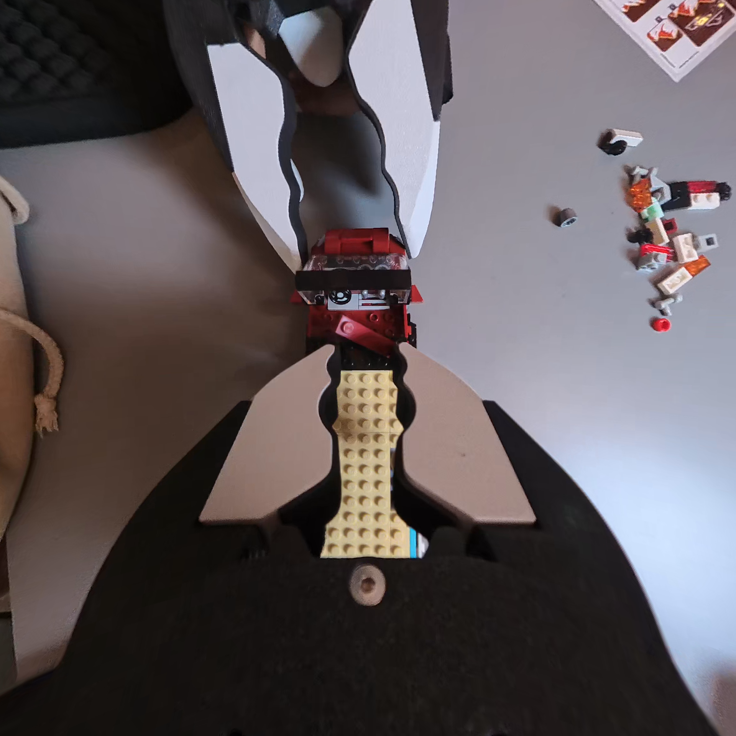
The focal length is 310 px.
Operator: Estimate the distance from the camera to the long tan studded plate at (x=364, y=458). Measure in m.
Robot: 0.160 m, roughly.
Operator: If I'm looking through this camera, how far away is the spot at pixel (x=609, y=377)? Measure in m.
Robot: Somewhere near 0.185 m.
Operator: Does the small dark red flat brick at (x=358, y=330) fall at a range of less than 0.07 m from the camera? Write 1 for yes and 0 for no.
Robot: 0
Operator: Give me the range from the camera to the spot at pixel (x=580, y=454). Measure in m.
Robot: Roughly 0.183 m.
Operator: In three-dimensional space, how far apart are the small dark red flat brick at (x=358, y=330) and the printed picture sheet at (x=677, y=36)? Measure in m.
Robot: About 0.280 m apart.
